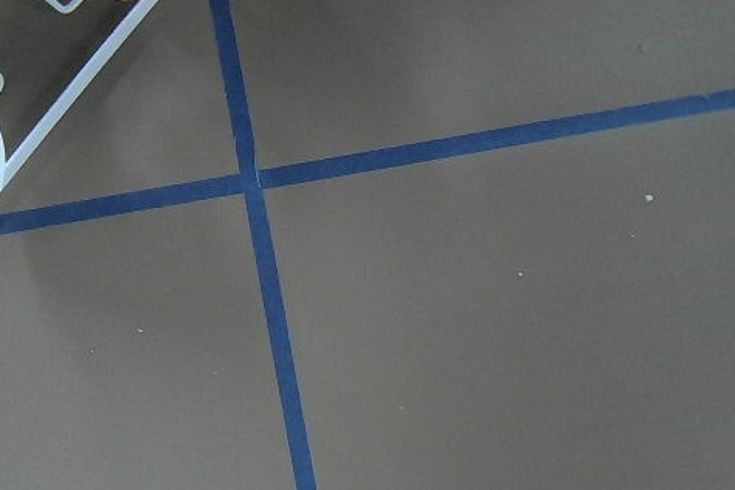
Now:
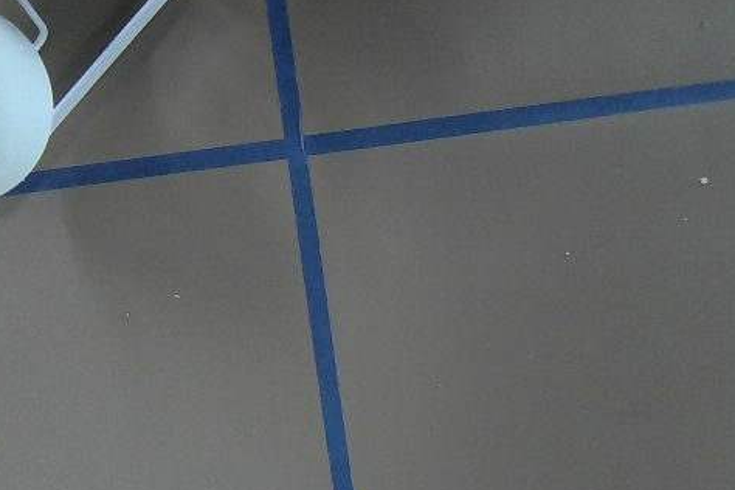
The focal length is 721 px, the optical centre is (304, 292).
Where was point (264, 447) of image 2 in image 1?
[232, 475]
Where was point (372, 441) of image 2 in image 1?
[338, 465]
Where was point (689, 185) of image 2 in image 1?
[634, 203]
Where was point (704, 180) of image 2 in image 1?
[649, 198]
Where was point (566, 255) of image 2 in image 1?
[519, 275]
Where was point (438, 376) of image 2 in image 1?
[399, 398]
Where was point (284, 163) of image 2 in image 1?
[241, 197]
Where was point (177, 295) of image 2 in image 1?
[141, 330]
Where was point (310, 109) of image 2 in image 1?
[264, 144]
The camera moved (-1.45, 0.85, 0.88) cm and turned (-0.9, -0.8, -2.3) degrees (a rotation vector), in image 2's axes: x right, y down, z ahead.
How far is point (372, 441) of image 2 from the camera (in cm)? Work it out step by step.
Same point in image 1: (338, 465)
Lens distortion: small
Without the rotation = (338, 465) rotated by (0.9, 0.8, 2.3) degrees = (341, 455)
Parallax in x = 341 − 372 = -31 px
Pixels from centre = 341 − 304 = 37 px
Depth = (focal length × move right − pixels from centre × move ahead) ÷ parallax = (721 × (-1.45) − 37 × 0.88) ÷ (-31) = (-1045.45 − 32.56) ÷ (-31) = -1078.01 ÷ (-31) = 34.8 cm
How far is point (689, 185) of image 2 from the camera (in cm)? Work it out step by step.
Same point in image 1: (634, 203)
Lens distortion: small
Without the rotation = (634, 203) rotated by (0.9, 0.8, 2.3) degrees = (650, 205)
Parallax in x = 650 − 689 = -39 px
Pixels from centre = 650 − 304 = 346 px
Depth = (focal length × move right − pixels from centre × move ahead) ÷ parallax = (721 × (-1.45) − 346 × 0.88) ÷ (-39) = (-1045.45 − 304.48) ÷ (-39) = -1349.93 ÷ (-39) = 34.6 cm
